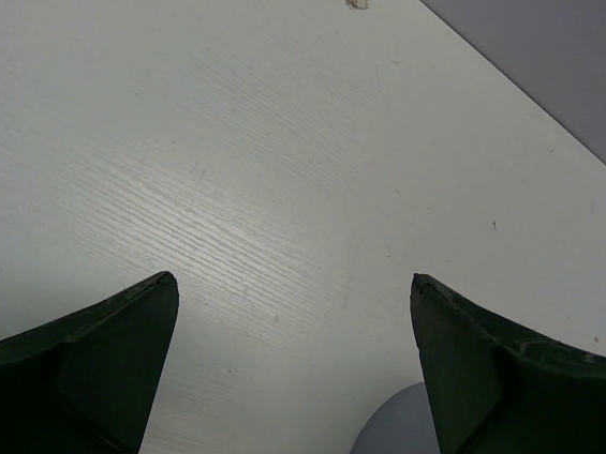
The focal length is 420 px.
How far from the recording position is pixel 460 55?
44.6 cm

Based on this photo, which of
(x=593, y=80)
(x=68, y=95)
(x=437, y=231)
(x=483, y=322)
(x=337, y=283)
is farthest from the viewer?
(x=593, y=80)

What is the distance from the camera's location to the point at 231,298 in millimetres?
317

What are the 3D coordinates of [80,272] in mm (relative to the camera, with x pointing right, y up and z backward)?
(-147, -30, -278)

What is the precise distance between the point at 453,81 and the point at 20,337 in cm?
44.6

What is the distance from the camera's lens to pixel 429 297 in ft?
0.406

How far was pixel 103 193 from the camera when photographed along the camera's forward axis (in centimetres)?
29.0

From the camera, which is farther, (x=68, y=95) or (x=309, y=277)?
(x=309, y=277)

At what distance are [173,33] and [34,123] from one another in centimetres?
12.0

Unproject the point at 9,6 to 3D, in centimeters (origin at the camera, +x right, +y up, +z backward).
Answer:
(-19.4, 14.5, -28.0)

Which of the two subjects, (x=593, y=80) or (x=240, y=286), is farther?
(x=593, y=80)

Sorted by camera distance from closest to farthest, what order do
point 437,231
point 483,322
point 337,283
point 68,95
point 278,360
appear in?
point 483,322 → point 68,95 → point 278,360 → point 337,283 → point 437,231

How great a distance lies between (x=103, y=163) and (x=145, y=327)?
0.207 meters

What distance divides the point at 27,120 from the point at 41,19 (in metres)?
0.071

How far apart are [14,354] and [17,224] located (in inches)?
9.10

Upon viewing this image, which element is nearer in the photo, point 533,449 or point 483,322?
point 533,449

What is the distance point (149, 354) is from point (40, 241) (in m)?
0.193

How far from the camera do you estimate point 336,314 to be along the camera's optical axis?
35.1 centimetres

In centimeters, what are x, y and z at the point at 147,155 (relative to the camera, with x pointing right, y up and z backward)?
(-11.2, 5.1, -30.4)

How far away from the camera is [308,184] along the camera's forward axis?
1.164 feet

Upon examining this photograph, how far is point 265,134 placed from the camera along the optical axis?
1.131 feet

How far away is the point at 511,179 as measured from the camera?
457 mm

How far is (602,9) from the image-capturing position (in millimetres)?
369
